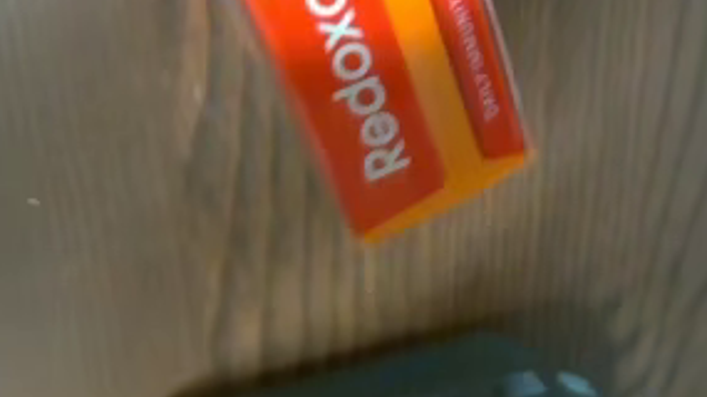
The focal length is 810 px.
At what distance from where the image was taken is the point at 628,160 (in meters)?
0.340

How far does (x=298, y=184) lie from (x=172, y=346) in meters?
0.082

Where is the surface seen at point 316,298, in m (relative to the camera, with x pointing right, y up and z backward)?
(-0.015, -0.040, -0.329)

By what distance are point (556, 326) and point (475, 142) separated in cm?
25.0

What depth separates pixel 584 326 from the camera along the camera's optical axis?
14.82 inches

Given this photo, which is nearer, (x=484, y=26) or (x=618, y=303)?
(x=484, y=26)

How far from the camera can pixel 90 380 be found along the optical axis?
1.043ft

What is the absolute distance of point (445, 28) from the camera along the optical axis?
131 mm

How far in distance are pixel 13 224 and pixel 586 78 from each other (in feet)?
0.721

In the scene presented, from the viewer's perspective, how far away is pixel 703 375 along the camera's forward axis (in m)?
0.416

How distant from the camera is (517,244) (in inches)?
13.54

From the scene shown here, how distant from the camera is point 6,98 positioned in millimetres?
260

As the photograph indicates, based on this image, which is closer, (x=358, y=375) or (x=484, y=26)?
(x=484, y=26)

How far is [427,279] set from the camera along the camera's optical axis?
1.114ft

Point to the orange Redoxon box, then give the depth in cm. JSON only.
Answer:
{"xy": [363, 8], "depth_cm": 12.6}

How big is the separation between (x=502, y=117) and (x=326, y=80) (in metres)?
0.033

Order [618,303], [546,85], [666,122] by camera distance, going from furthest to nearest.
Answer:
[618,303] → [666,122] → [546,85]

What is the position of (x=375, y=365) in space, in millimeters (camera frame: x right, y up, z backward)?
(10, -69, -344)
